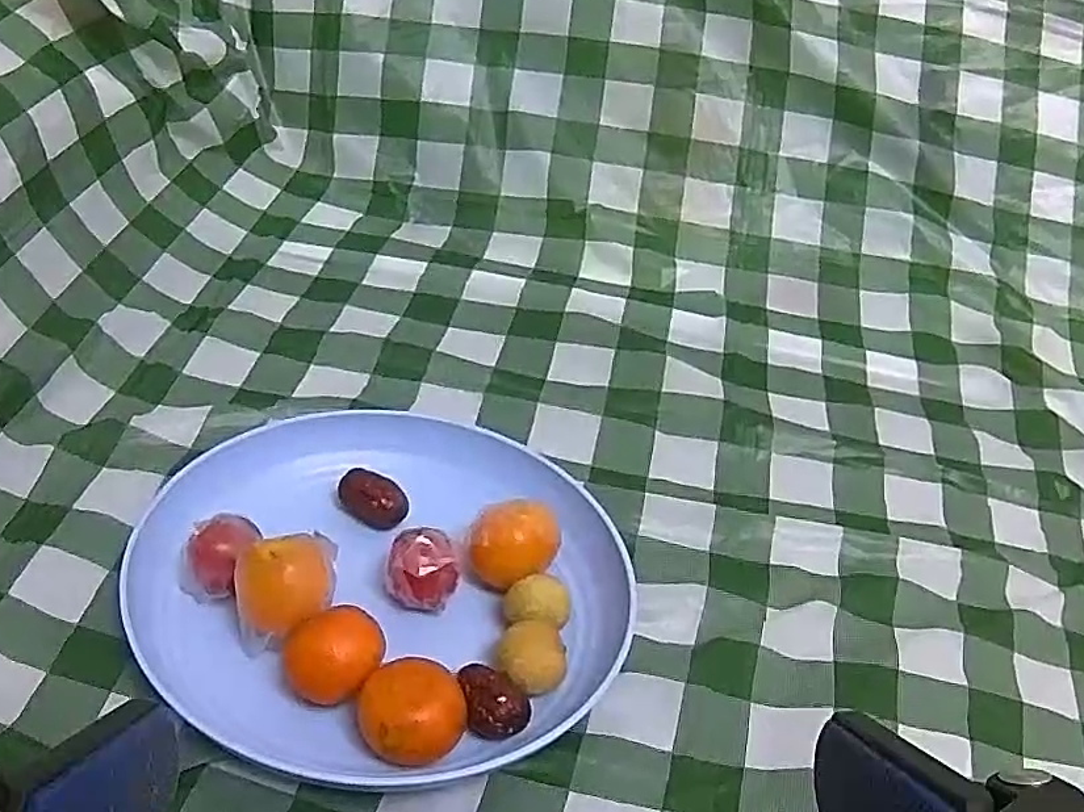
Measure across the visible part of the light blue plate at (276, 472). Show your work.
True size ~ 19.9 cm
Opposite edges: (121, 600), (635, 600)
Size in the image = 635 - 121 = 514 px
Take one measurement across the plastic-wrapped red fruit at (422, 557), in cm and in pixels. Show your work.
True size ~ 3.2 cm
Opposite edges: (422, 527), (422, 610)
Size in the image = 610 - 527 = 83 px
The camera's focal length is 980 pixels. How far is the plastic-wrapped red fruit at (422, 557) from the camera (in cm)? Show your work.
Depth = focal length * true size / size in the image = 980 * 3.2 / 83 = 37.8 cm
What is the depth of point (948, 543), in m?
0.452
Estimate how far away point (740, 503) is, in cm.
46.4
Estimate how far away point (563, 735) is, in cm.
35.2
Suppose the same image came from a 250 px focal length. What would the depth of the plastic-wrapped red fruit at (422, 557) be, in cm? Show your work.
Depth = focal length * true size / size in the image = 250 * 3.2 / 83 = 9.6 cm
